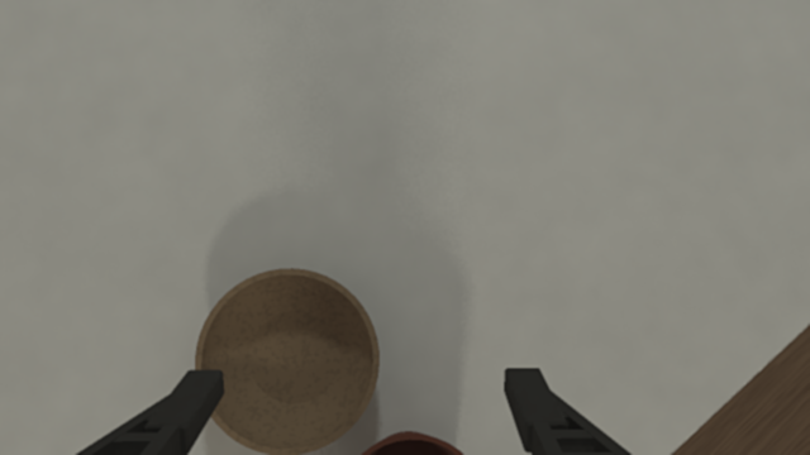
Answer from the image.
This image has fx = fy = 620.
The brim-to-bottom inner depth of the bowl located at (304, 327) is 3.1 cm.
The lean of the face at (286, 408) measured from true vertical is 61°.
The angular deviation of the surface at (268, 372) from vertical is 90°.
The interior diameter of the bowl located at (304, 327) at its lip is 11.0 cm.
